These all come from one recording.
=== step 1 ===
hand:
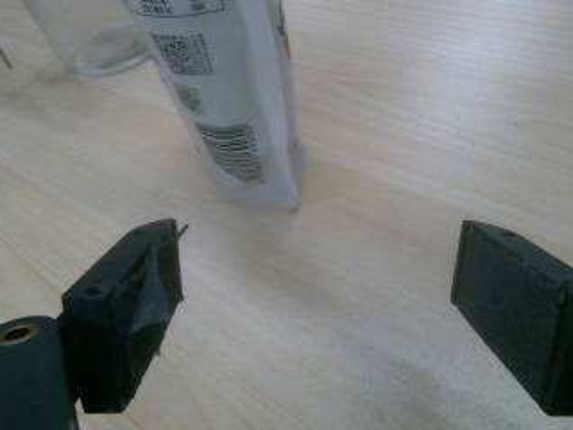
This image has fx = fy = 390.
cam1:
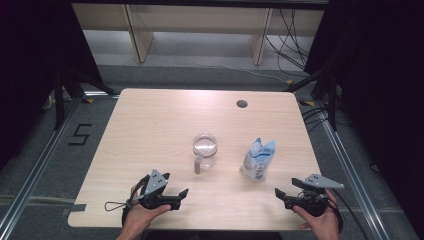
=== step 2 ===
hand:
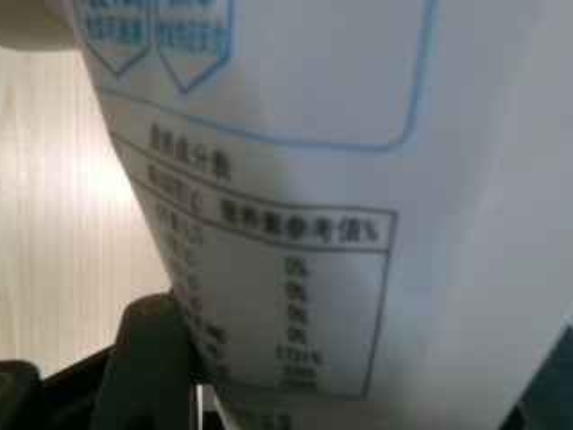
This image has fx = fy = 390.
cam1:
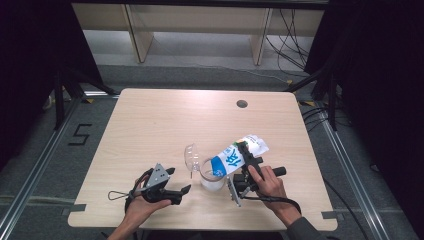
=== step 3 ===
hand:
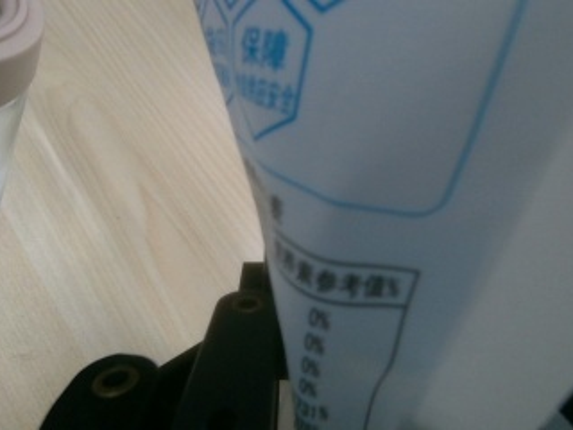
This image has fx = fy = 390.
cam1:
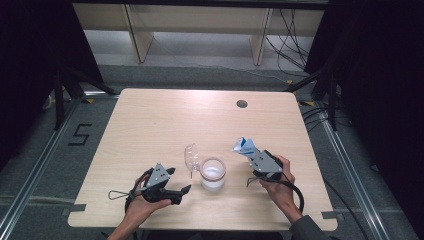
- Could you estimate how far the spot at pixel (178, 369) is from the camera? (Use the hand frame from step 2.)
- About 6.9 centimetres
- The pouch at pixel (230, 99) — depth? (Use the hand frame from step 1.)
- About 14.3 centimetres
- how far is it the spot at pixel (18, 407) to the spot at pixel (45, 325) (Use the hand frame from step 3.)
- About 2.9 centimetres
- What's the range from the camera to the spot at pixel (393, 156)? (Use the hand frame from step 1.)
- About 19.8 centimetres
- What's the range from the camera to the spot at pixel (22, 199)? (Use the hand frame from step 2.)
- About 16.6 centimetres
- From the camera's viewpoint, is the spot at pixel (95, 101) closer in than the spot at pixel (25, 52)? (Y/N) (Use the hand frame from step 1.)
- Y
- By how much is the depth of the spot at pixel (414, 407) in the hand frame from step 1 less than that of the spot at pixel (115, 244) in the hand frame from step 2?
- 10.9 centimetres
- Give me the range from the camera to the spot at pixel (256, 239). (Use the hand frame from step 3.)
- About 24.1 centimetres
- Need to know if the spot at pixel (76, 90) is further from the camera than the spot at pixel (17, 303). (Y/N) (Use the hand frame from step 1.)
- Y
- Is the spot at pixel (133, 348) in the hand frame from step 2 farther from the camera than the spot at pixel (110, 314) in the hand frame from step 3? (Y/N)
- N
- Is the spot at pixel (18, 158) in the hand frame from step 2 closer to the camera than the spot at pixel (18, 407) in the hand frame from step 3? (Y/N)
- N
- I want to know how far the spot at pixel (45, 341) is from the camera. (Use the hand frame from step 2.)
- About 18.4 centimetres
